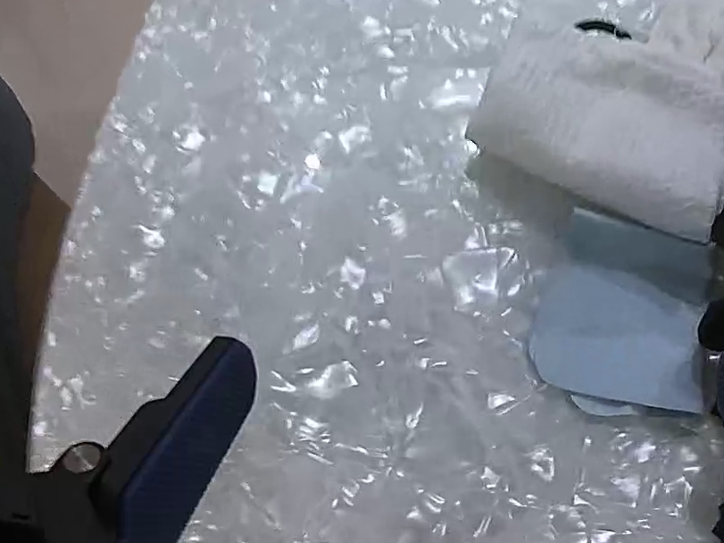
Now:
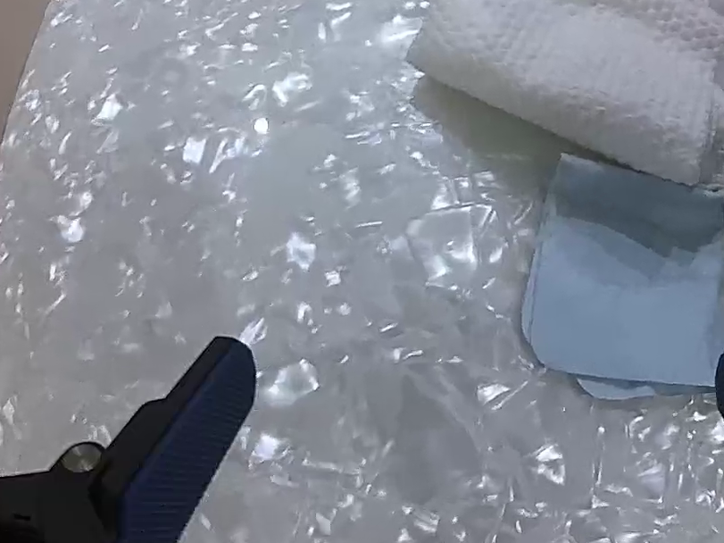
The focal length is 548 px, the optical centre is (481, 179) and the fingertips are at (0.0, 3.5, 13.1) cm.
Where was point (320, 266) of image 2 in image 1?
[369, 287]
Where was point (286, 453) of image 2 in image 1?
[323, 435]
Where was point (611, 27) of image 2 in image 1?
[633, 105]
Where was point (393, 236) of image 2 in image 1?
[430, 267]
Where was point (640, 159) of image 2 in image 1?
[653, 218]
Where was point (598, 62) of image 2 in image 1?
[620, 136]
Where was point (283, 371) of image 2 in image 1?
[329, 368]
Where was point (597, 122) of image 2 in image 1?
[617, 186]
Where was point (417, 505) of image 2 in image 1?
[427, 487]
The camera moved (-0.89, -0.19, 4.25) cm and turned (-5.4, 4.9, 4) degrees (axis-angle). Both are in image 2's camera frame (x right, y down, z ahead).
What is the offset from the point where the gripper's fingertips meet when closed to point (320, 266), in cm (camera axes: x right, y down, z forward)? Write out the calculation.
In image 1: (369, 287)
Lens distortion: small
Corrected for the turn = (369, 287) rotated by (5.4, -4.9, -4) degrees = (327, 245)
Shift in y = 245 - 266 = -21 px
Pixels from centre = 245 - 179 = 66 px
Depth = (focal length * move down - pixels from centre * move ahead) / shift = (548 * (-0.19) - 66 * 4.25) / (-21) = (-104.12 - 280.5) / (-21) = -384.62 / (-21) = 18.3 cm
Right of the camera: about -5.6 cm
Down from the camera: about 3.0 cm
Offset = (right, down, depth) - fingertips = (-5.6, 3.0, 18.3) - (0.0, 3.5, 13.1) = (-5.6, -0.5, 5.2) cm
Between the fingers? no
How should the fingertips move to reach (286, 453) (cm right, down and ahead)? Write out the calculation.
In image 1: (323, 435)
Lens distortion: noticeable, but triangulation still works here
Corrected for the turn = (323, 435) rotated by (5.4, -4.9, -4) degrees = (295, 392)
Shift in y = 392 - 453 = -61 px
Pixels from centre = 392 - 179 = 213 px
Depth = (focal length * move down - pixels from centre * move ahead) / shift = (548 * (-0.19) - 213 * 4.25) / (-61) = (-104.12 - 905.25) / (-61) = -1009.37 / (-61) = 16.5 cm
Right of the camera: about -6.9 cm
Down from the camera: about 9.5 cm
Offset = (right, down, depth) - fingertips = (-6.9, 9.5, 16.5) - (0.0, 3.5, 13.1) = (-6.9, 6.0, 3.4) cm
Between the fingers? no
